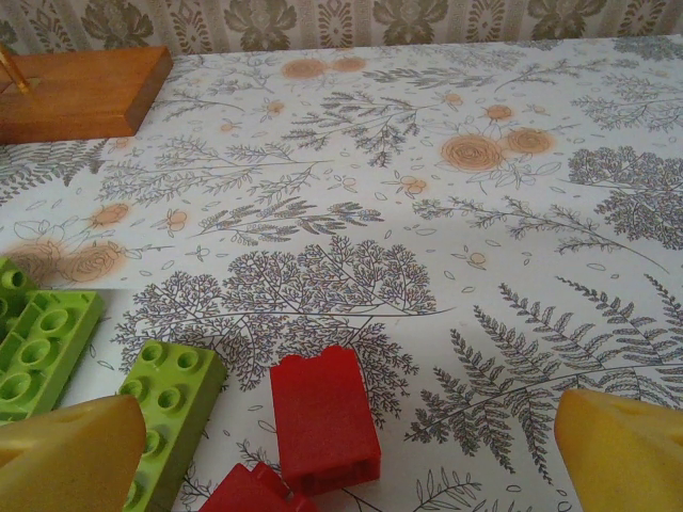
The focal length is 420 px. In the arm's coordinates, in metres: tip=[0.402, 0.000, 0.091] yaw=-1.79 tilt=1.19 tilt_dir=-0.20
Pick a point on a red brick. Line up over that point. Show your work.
Red brick: pixel (321, 416)
Where the gripper would land: (358, 479)
Gap right in the image ≈ -0.012 m
Gap up in the image ≈ 0.017 m
Image right, in the arm's axes = (cos(yaw), sin(yaw)) = (cos(-1.79), sin(-1.79)) = (-0.217, -0.976)
Image up, in the arm's axes = (-sin(yaw), cos(yaw)) = (0.976, -0.217)
Move = gap right × image right + gap up × image up = -0.012 × (-0.217, -0.976) + 0.017 × (0.976, -0.217) = (0.019, 0.008) m
Goal = tip + move = (0.402, 0.000) + (0.019, 0.008) = (0.421, 0.008) m
Length of the move = √(0.019² + 0.008²) = 0.021 m
Lined up before the move (within 0.02 m)? 0.021 ≥ 0.02, so no
